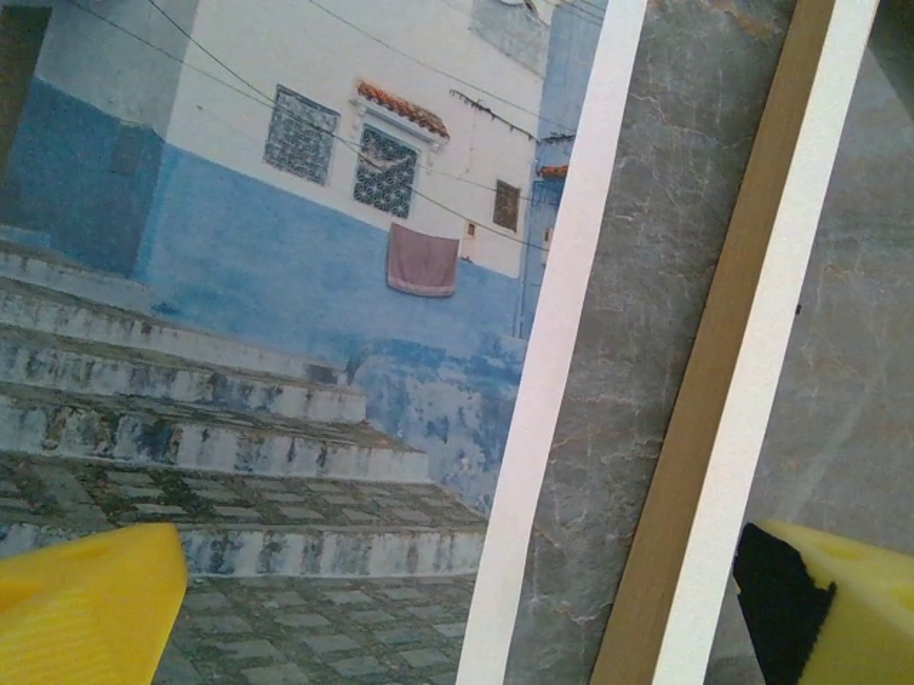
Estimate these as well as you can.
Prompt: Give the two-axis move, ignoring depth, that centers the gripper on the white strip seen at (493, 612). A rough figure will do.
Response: Right by 1 centimeter and down by 8 centimeters

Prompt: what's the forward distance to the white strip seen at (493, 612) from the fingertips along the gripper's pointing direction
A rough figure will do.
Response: 5 centimeters

